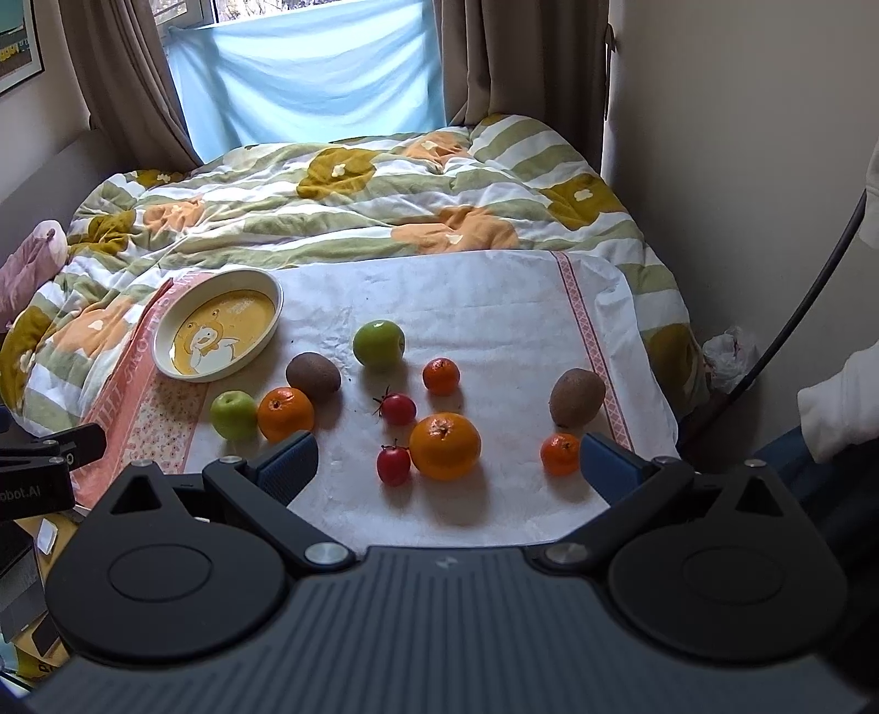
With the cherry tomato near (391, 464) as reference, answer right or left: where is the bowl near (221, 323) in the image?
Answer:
left
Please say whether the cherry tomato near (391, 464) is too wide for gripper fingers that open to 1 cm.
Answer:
yes
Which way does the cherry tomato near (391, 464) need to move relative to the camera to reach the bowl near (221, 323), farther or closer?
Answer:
farther
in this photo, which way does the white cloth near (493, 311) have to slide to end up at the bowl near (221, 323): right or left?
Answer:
left
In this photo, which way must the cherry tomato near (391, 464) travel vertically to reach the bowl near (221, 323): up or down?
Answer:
up
